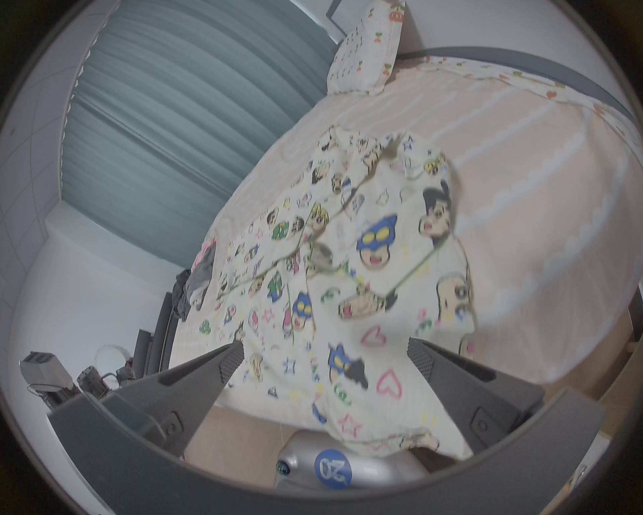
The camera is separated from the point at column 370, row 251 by 0.164 m.
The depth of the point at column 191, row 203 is 1.596 m.
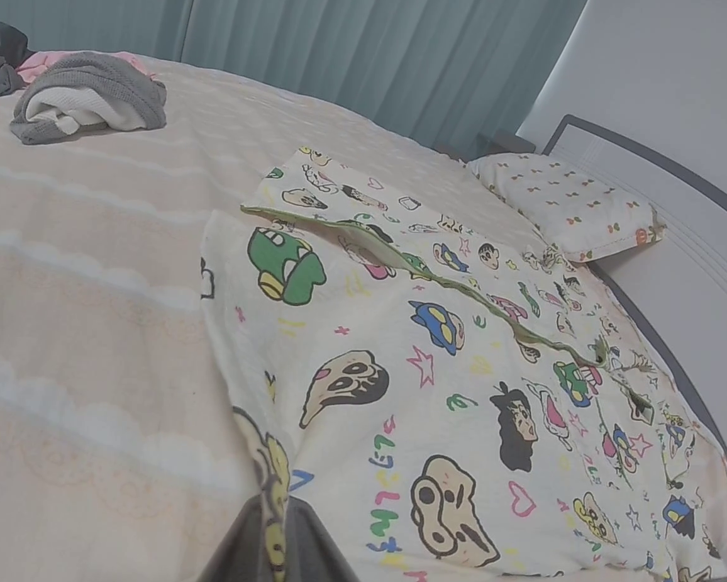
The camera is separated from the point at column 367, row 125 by 1.138 m.
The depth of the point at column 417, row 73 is 1.461 m.
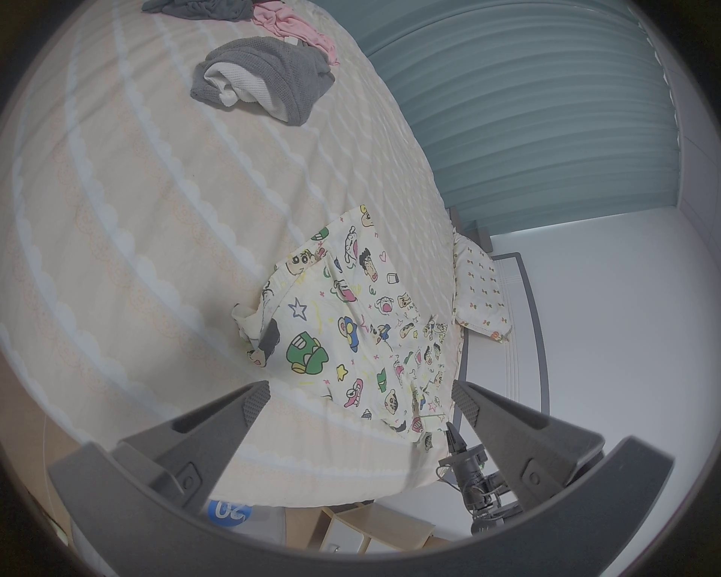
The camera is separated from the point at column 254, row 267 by 0.184 m.
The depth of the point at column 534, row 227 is 1.301 m.
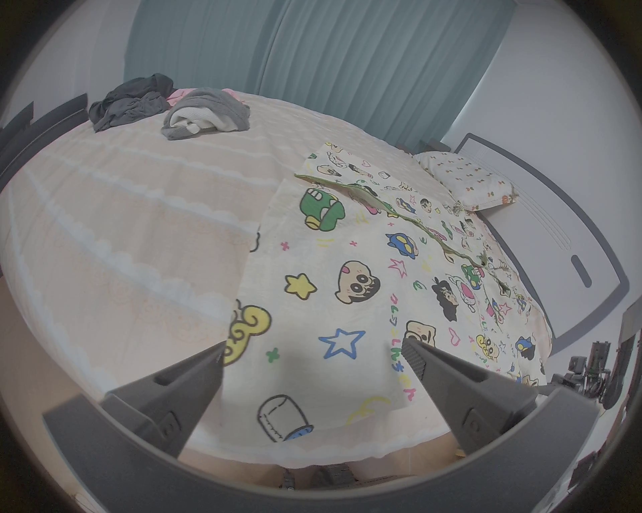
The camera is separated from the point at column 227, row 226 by 0.138 m.
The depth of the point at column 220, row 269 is 0.112 m.
